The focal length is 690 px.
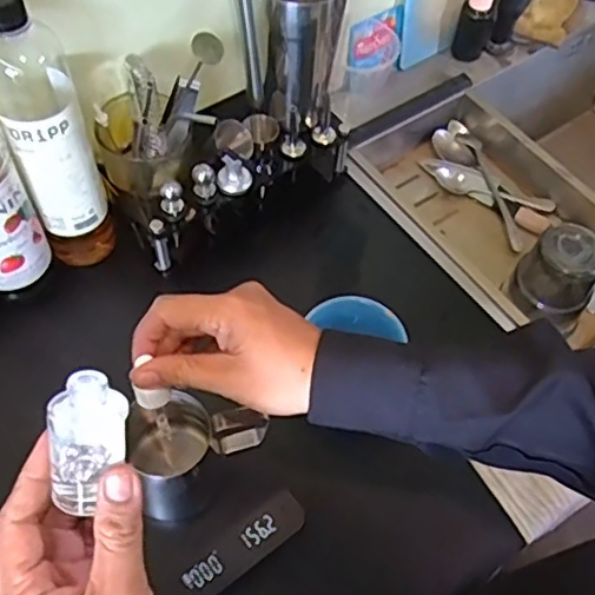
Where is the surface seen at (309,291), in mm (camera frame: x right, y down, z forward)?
(13, -6, 753)

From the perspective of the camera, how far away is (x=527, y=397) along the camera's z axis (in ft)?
1.293

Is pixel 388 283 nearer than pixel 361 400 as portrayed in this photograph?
No

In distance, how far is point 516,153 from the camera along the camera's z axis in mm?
852

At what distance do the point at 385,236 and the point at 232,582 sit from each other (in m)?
0.394

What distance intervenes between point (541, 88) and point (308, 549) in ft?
2.704

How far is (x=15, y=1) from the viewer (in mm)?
487

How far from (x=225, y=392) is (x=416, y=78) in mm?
597

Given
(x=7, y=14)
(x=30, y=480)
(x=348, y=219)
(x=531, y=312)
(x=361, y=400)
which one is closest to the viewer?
(x=30, y=480)

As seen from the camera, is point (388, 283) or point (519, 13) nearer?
point (388, 283)

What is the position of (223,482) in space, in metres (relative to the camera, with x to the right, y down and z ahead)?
(-0.062, 0.155, 0.580)

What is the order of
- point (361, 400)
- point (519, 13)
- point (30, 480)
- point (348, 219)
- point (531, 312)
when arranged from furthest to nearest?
point (519, 13), point (348, 219), point (531, 312), point (361, 400), point (30, 480)

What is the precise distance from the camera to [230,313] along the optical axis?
1.391 feet

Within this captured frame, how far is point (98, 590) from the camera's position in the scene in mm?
325

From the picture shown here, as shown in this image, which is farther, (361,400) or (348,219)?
(348,219)

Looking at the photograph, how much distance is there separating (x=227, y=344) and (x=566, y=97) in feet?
2.878

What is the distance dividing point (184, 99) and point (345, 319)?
24.0cm

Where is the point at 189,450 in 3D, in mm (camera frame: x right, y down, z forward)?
(-88, 124, 562)

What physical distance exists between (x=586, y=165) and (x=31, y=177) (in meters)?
0.897

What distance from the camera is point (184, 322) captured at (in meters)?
0.430

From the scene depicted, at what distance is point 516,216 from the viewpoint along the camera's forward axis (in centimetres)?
82.4

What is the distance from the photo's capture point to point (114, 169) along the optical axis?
25.72 inches

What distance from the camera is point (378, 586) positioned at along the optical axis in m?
0.549
